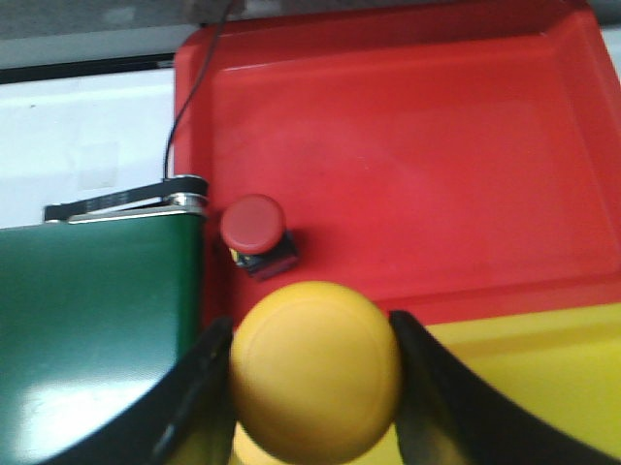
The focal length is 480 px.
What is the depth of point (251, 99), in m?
0.40
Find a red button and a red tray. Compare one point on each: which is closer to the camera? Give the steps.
Red button: pixel (253, 222), depth: about 28.2 cm
Red tray: pixel (434, 144), depth: about 37.9 cm
Compare the depths: 28.2 < 37.9
Answer: red button
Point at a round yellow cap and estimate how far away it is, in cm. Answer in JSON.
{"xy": [315, 363], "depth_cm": 9.8}
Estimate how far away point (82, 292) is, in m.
0.28
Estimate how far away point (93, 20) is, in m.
0.35
